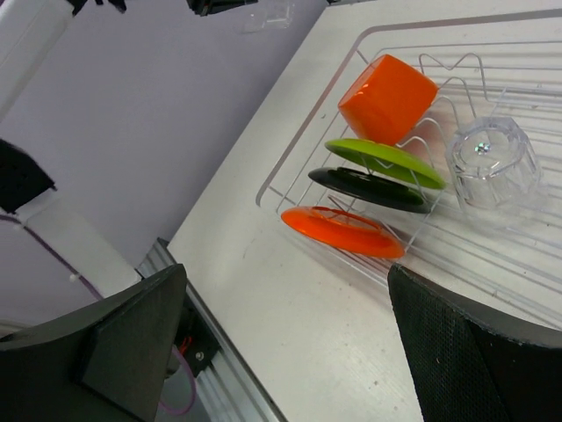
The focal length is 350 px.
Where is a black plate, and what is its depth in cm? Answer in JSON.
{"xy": [370, 188], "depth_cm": 36.1}
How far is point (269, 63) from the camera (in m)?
0.842
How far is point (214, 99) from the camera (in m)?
0.803
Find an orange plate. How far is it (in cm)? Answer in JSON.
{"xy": [344, 230], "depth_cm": 36.0}
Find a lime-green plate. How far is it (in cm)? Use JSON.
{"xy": [344, 149], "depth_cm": 39.4}
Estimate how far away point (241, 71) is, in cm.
81.2
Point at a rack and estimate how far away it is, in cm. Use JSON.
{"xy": [504, 76], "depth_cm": 44.2}
